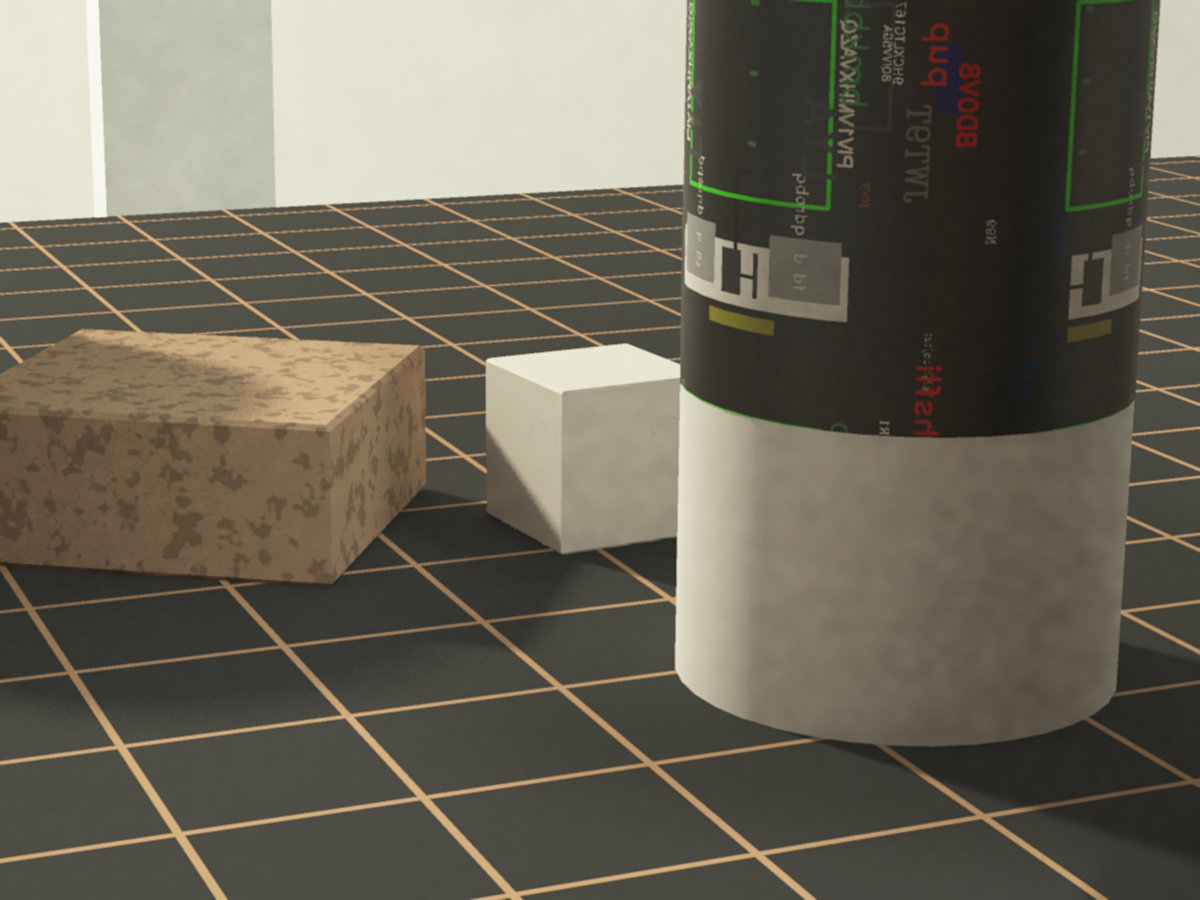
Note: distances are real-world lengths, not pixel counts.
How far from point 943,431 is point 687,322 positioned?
0.129 ft

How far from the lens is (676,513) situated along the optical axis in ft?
1.343

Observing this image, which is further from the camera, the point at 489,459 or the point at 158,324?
the point at 158,324

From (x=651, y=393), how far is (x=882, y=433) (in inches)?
3.65

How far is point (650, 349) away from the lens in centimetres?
54.7

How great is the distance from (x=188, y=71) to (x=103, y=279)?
978 mm

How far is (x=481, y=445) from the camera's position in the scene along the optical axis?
1.531 ft

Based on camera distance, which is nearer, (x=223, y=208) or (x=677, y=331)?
(x=677, y=331)

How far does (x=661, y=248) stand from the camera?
664 millimetres

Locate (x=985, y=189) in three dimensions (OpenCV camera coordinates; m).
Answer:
(0.046, -0.031, 0.306)

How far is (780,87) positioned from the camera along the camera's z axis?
1.015 ft

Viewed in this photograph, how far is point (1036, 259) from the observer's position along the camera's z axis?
31.0cm

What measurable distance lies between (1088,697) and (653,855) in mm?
73

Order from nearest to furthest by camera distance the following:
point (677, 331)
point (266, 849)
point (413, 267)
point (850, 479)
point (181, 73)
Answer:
1. point (266, 849)
2. point (850, 479)
3. point (677, 331)
4. point (413, 267)
5. point (181, 73)

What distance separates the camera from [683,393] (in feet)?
1.110

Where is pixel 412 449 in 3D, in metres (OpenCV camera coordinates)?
(-0.031, 0.000, 0.427)

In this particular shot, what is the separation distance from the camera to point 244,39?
1.575m
